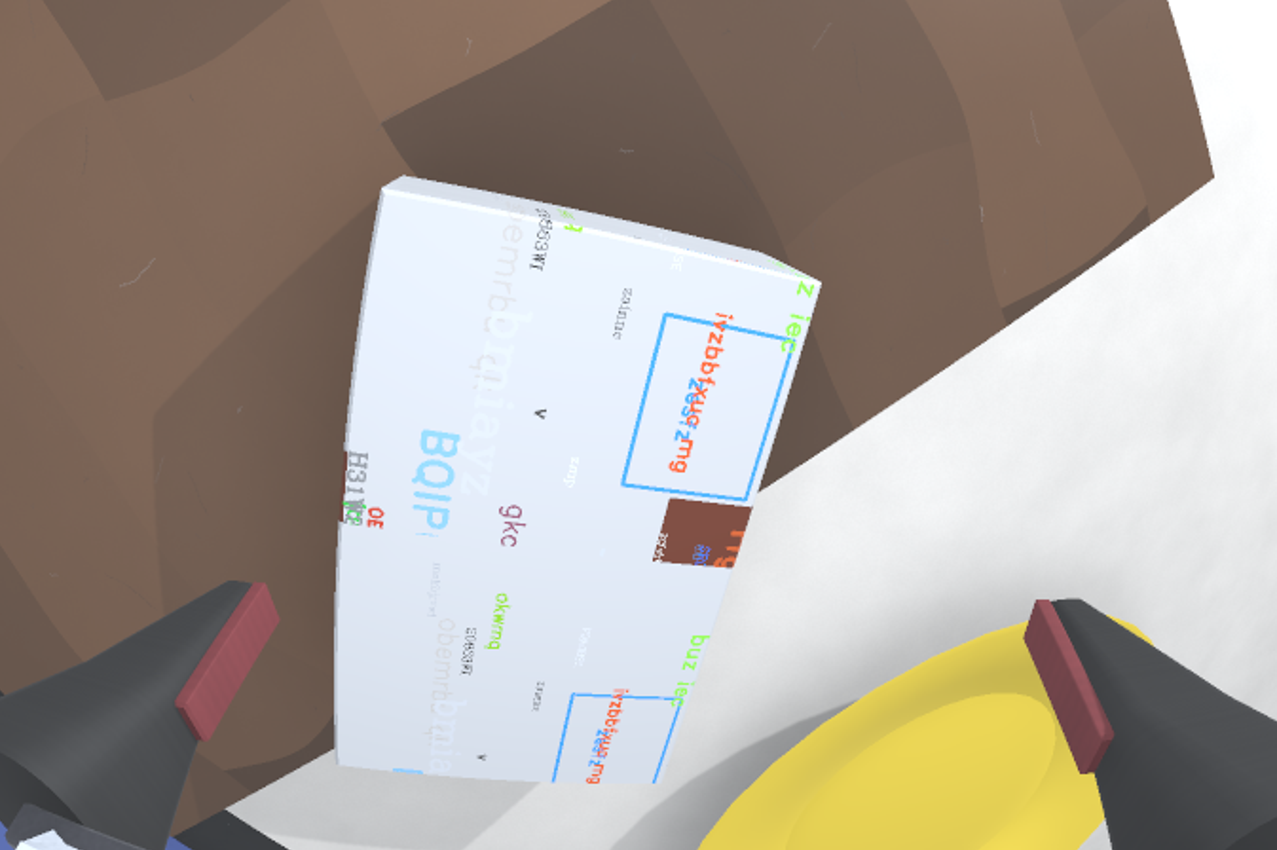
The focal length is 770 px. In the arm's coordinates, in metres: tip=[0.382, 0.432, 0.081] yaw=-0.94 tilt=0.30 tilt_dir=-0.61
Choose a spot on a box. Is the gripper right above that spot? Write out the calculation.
Box: pixel (545, 482)
Where the gripper would land: (583, 467)
Error right in the picture ≈ -0.007 m
Error up in the picture ≈ -0.002 m
Picture right, in the arm's axes = (cos(yaw), sin(yaw)) = (cos(-0.94), sin(-0.94)) = (0.590, -0.808)
Picture up, in the arm's axes = (-sin(yaw), cos(yaw)) = (0.808, 0.590)
Move = error right × picture right + error up × picture up = -0.007 × (0.590, -0.808) + (-0.002) × (0.808, 0.590) = (-0.006, 0.004) m
Target = tip + move = (0.382, 0.432) + (-0.006, 0.004) = (0.376, 0.436) m
Length of the move = √((-0.006)² + 0.004²) = 0.007 m
Lined up (within 0.02 m)? 0.007 < 0.02, so yes
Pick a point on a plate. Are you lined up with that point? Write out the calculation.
Plate: pixel (925, 773)
Where the gripper would land: (583, 467)
Error right in the picture ≈ 0.120 m
Error up in the picture ≈ -0.161 m
Picture right, in the arm's axes = (cos(yaw), sin(yaw)) = (cos(-0.94), sin(-0.94)) = (0.590, -0.808)
Picture up, in the arm's axes = (-sin(yaw), cos(yaw)) = (0.808, 0.590)
Move = error right × picture right + error up × picture up = 0.120 × (0.590, -0.808) + (-0.161) × (0.808, 0.590) = (-0.059, -0.192) m
Target = tip + move = (0.382, 0.432) + (-0.059, -0.192) = (0.323, 0.240) m
Length of the move = √((-0.059)² + (-0.192)²) = 0.201 m
Lined up (within 0.02 m)? 0.201 ≥ 0.02, so no
